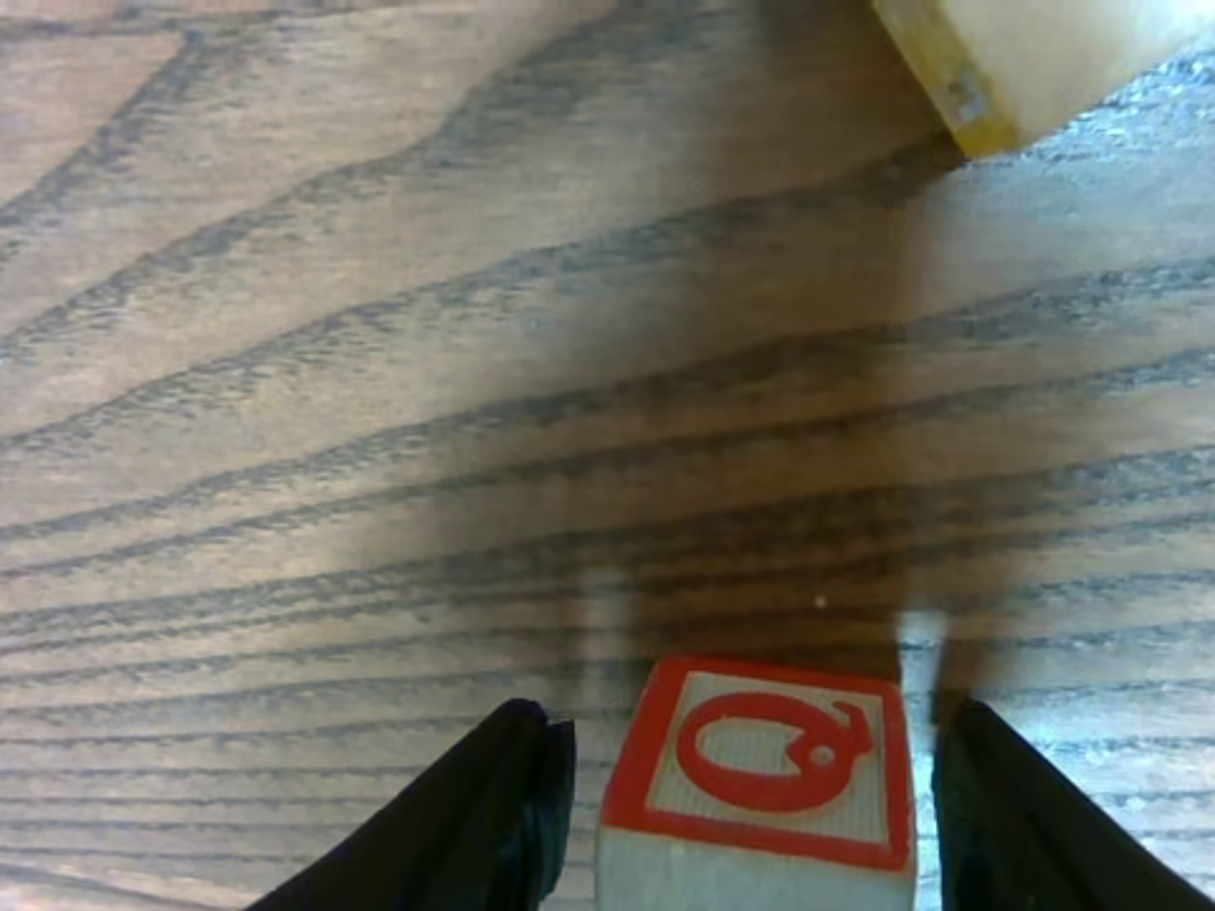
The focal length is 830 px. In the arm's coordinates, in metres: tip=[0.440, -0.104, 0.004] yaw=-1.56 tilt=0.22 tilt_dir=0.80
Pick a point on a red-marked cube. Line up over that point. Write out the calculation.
Red-marked cube: at (755, 765)
Where the gripper would land: (716, 747)
Error right in the picture ≈ 0.006 m
Error up in the picture ≈ 0.007 m, after correcting for the viewing angle (in raw pixels, the point is below the landing spot)
Picture right, in the arm's axes = (cos(yaw), sin(yaw)) = (cos(-1.56), sin(-1.56)) = (0.011, -1.000)
Picture up, in the arm's axes = (-sin(yaw), cos(yaw)) = (1.000, 0.011)
Move = error right × picture right + error up × picture up = 0.006 × (0.011, -1.000) + 0.007 × (1.000, 0.011) = (0.007, -0.006) m
Target = tip + move = (0.440, -0.104) + (0.007, -0.006) = (0.447, -0.110) m
Distance to move = √(0.007² + (-0.006)²) = 0.009 m
Already lined up (within 0.02 m)? 0.009 < 0.02, so yes
